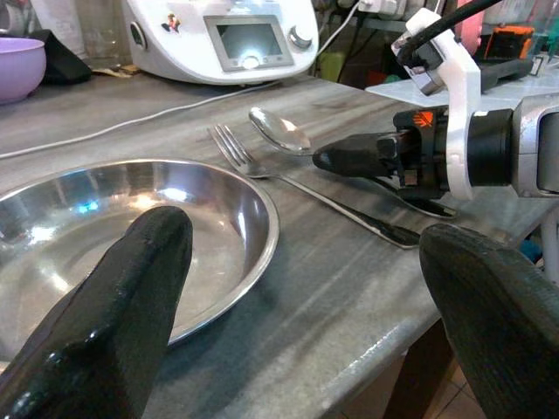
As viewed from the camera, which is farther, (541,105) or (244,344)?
(541,105)

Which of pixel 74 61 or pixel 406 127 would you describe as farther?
pixel 74 61

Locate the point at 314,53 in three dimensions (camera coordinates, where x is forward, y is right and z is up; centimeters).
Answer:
(56.5, 4.9, 24.9)

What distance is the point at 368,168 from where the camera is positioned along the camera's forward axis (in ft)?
0.85

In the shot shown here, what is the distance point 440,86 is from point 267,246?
0.468ft

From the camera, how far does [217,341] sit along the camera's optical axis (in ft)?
0.52

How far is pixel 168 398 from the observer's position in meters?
0.14

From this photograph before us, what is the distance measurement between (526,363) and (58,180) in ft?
0.78

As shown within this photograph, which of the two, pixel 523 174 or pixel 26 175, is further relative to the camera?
pixel 26 175

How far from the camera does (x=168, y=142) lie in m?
0.35

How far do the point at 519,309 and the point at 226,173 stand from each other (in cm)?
18.9

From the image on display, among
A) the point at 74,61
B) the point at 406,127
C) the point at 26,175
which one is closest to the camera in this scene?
the point at 406,127

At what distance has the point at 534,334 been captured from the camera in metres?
0.06

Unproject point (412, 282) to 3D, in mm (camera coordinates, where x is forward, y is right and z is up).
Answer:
(194, 72, -41)

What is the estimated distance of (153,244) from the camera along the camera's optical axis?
0.07 m

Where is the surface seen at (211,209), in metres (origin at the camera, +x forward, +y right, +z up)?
(0.226, -0.046, -0.001)

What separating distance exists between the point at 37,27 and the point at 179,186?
47.8 cm

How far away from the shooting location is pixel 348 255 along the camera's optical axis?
0.697 ft

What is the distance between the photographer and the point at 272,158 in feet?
1.05

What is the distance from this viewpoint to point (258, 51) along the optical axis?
513 mm

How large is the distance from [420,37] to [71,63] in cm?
52.7

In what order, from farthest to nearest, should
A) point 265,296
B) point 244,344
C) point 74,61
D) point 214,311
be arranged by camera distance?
point 74,61
point 265,296
point 244,344
point 214,311

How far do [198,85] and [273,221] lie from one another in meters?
0.41
